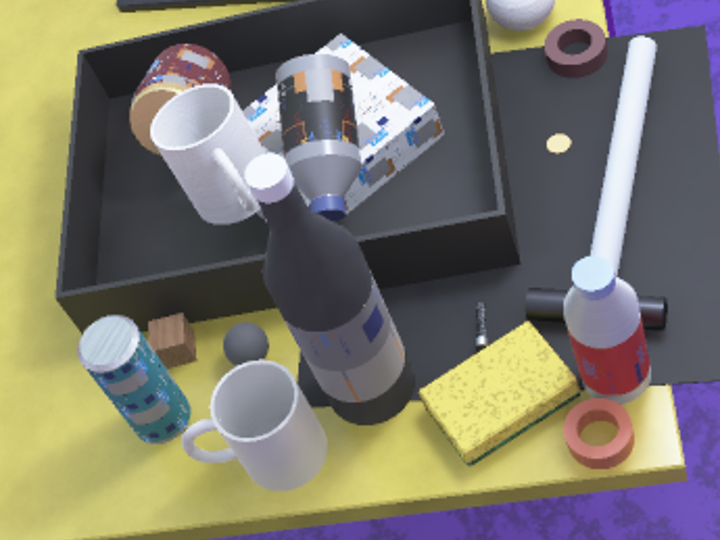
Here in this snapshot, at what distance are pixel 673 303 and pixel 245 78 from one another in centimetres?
50.2

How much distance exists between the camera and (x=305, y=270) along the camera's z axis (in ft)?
3.51

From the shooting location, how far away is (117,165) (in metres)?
1.47

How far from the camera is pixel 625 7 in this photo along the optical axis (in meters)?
2.46

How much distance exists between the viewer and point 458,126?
138.5cm

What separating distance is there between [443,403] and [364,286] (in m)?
0.14

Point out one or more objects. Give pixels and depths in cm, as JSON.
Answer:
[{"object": "can", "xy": [134, 378], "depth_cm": 119.0}, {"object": "cube", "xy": [172, 340], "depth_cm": 129.4}, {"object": "hammer", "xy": [616, 190], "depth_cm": 127.3}, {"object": "bottle", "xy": [330, 301], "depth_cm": 108.6}]

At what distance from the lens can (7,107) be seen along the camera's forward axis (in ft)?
5.12

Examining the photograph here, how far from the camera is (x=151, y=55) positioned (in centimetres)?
147.1

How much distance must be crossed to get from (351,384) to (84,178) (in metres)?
0.39

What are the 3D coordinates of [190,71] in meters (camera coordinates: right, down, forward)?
(-0.157, -0.184, 1.365)

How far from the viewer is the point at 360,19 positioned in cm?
144.6

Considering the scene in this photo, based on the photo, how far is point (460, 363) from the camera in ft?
4.09

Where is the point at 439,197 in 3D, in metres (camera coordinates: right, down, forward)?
(0.071, -0.066, 1.344)
